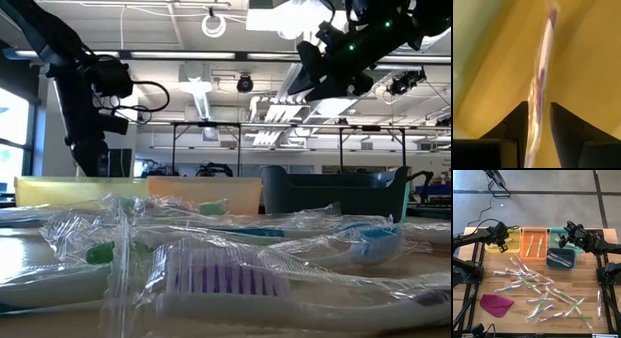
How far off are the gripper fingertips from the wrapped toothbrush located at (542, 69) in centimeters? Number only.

6.1

